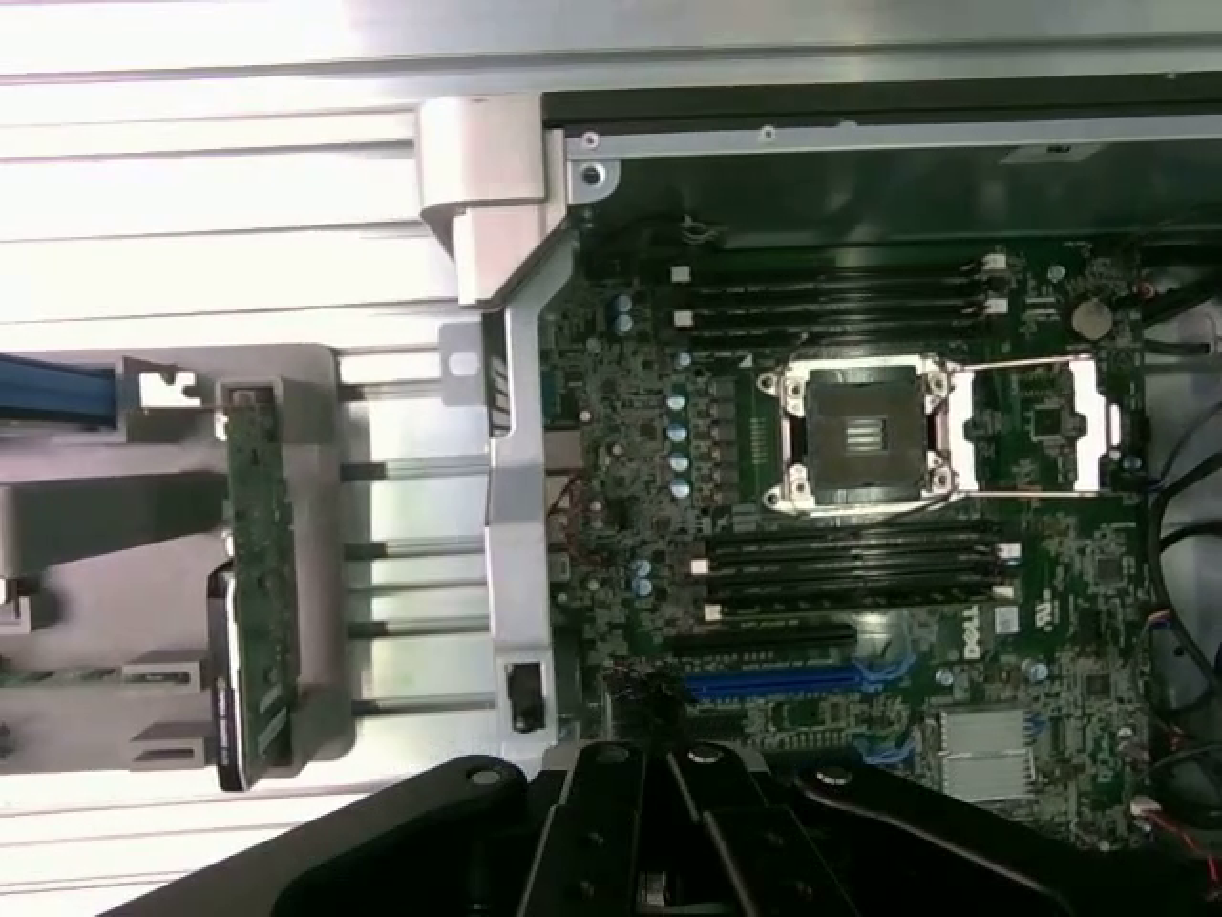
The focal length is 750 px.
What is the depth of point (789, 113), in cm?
21.0
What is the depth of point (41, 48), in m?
0.365
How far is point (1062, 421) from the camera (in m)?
0.366
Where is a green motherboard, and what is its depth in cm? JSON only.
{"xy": [940, 635], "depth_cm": 36.8}
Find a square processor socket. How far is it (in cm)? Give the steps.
Pixel: (867, 430)
Opposite edges: (865, 367), (865, 503)
Apparent size = 503 − 367 = 136 px
Actual size ≈ 6.5 cm
Distance = focal length × actual size / apparent size = 750 × 6.5 / 136 = 35.8 cm
